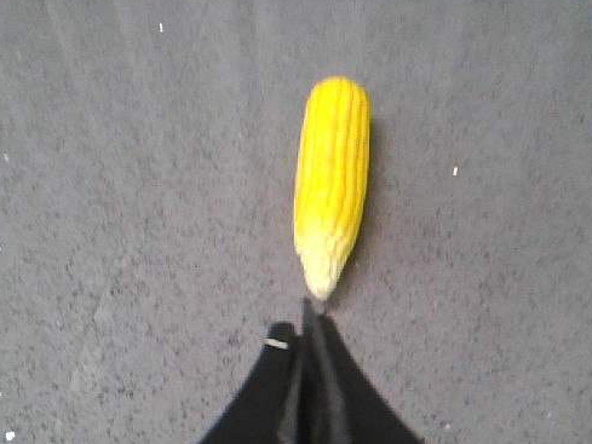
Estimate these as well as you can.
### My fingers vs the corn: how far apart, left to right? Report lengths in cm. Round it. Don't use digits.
right two centimetres

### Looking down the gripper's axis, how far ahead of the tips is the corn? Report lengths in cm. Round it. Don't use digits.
twenty-six centimetres

